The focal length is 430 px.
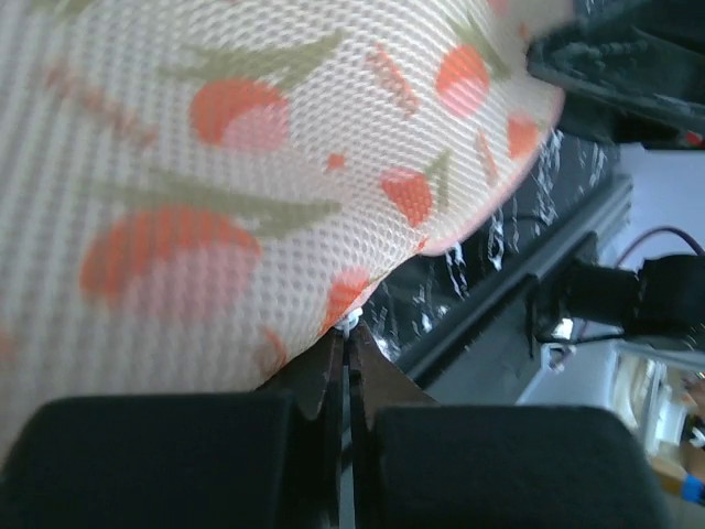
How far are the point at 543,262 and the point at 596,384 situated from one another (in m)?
0.41

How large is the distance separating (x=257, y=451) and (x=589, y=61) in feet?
0.55

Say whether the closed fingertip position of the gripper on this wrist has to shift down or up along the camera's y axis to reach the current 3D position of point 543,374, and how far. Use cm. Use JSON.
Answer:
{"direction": "down", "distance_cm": 10.1}

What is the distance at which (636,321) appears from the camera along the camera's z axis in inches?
16.24

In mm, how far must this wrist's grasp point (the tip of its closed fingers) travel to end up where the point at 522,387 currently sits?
354

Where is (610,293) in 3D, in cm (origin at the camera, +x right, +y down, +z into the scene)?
(26.1, 2.6, 43.4)

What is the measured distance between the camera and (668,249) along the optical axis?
2.226 ft

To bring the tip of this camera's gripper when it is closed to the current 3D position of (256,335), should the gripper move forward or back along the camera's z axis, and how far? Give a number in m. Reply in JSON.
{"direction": "back", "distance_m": 0.060}

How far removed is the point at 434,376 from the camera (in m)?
0.31

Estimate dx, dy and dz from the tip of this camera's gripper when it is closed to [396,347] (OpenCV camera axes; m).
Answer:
(0.028, 0.030, 0.119)

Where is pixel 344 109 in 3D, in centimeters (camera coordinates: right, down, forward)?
(-0.3, -4.5, 12.2)

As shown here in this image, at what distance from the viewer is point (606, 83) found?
5.75 inches

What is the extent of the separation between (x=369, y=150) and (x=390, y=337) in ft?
0.52

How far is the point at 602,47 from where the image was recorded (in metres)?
0.14

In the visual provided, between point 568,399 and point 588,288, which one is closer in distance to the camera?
point 588,288

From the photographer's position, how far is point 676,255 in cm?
40.7

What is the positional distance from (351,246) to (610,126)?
170mm

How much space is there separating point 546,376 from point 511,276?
7.07 inches

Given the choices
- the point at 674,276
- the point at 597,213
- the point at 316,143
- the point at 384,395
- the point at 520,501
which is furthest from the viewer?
the point at 597,213

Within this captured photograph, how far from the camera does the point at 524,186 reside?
374mm

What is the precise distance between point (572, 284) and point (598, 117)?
0.29 m

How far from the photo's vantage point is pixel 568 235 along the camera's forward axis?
18.97 inches

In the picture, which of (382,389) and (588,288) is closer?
(382,389)

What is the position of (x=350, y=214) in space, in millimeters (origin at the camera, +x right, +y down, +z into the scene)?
(-1, -15, 118)

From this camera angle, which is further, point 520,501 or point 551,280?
point 551,280

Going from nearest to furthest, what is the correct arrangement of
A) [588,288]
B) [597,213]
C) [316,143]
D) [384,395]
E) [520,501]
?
1. [520,501]
2. [384,395]
3. [316,143]
4. [588,288]
5. [597,213]

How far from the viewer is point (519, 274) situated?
1.316ft
